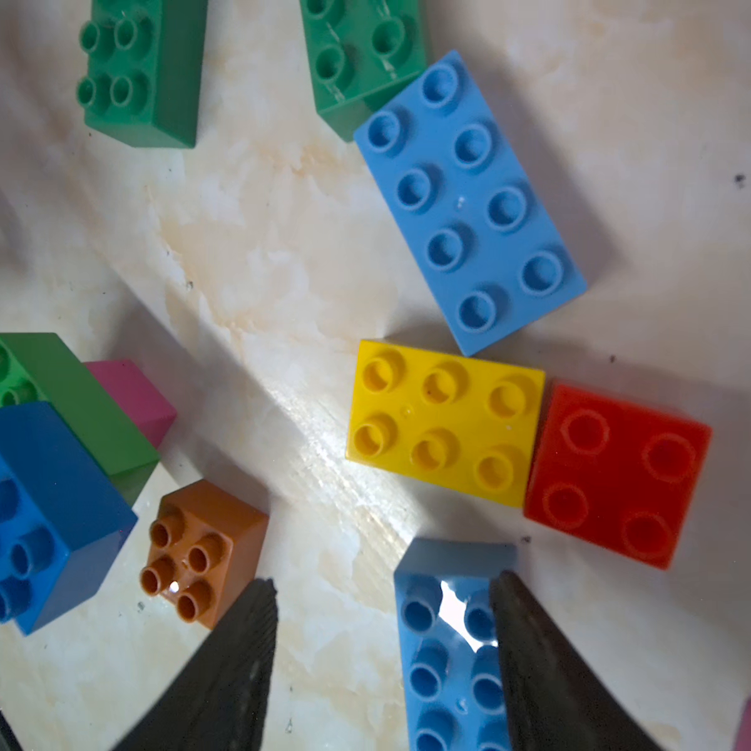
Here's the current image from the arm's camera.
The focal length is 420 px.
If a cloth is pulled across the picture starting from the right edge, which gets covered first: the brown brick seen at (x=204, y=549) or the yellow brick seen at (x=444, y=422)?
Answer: the yellow brick
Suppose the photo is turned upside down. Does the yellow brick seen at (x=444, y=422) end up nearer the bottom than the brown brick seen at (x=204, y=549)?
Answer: yes
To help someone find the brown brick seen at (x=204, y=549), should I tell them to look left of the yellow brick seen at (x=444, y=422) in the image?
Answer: yes
